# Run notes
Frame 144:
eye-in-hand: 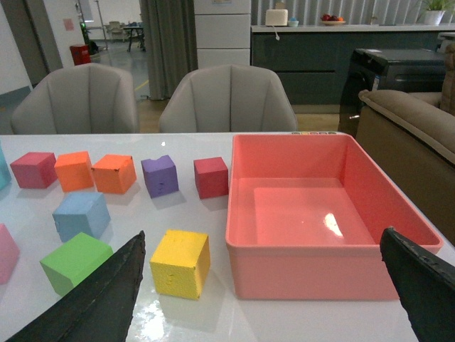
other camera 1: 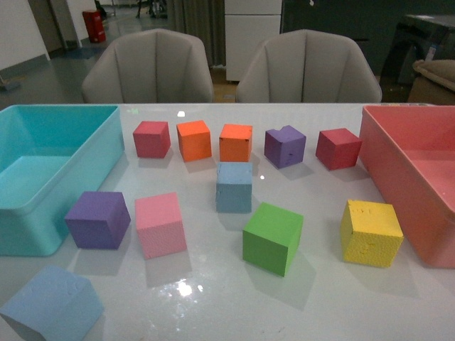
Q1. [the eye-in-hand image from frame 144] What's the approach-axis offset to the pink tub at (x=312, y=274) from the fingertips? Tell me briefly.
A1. Roughly 157 mm ahead of the tips.

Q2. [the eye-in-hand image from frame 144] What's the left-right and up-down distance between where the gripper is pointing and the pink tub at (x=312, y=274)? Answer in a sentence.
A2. Jog 94 mm to the right and 203 mm down.

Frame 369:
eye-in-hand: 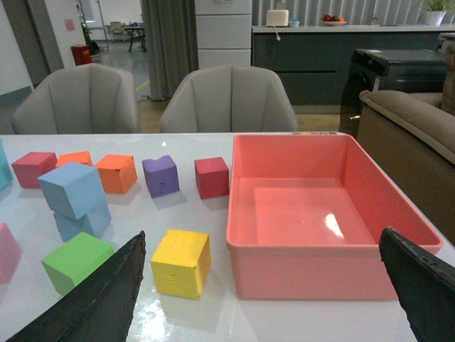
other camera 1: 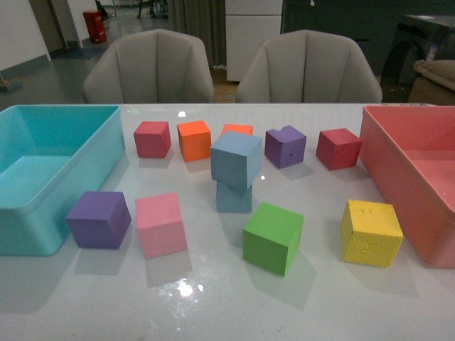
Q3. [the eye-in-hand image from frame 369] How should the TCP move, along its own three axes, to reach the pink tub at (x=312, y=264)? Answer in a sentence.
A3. The pink tub at (x=312, y=264) is 91 mm to the right, 186 mm down and 157 mm forward.

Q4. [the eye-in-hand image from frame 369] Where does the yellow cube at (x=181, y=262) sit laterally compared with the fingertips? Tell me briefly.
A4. Probably 66 mm to the left.

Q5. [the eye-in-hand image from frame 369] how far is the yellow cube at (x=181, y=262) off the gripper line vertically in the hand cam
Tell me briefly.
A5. About 198 mm down.

